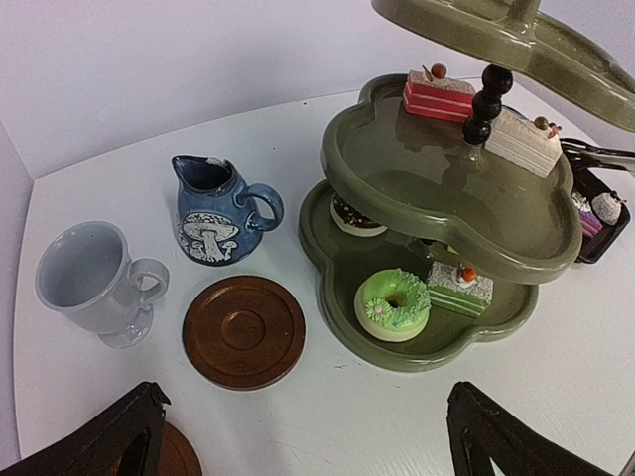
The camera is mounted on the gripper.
Pixel x=118, y=274 and the pink slice seen at x=437, y=94 differ in depth, and the closer of them is pixel x=118, y=274.
The Euclidean distance from the brown coaster seen at x=243, y=330 to pixel x=346, y=146 measures 18 centimetres.
Along the depth axis, the blue-and-white pot seen at x=213, y=213 lies beyond the cream slice seen at x=521, y=141 by 6 centimetres.
Looking at the green doughnut seen at x=393, y=302 and pixel x=210, y=384, the camera sits closer to pixel x=210, y=384.
Comparing pixel x=413, y=45 with the white mug seen at x=89, y=278, the object at greater depth is pixel x=413, y=45.
